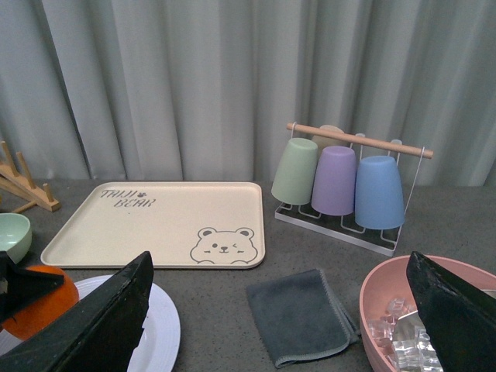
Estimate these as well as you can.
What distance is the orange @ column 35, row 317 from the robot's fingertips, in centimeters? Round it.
30 centimeters.

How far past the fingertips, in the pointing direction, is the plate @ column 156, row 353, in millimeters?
139 millimeters.

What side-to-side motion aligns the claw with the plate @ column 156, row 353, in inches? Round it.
Left 5 inches.

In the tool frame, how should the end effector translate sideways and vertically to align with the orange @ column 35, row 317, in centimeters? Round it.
Left 21 centimeters, down 18 centimeters.

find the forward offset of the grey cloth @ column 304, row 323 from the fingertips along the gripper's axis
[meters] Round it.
0.19 meters.

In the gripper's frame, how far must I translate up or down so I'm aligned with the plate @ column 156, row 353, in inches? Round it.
Down 11 inches.

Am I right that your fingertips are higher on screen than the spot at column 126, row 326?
Yes.

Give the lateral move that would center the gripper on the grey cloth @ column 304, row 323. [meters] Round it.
Right 0.07 meters.

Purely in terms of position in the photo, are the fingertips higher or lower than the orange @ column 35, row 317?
Higher.

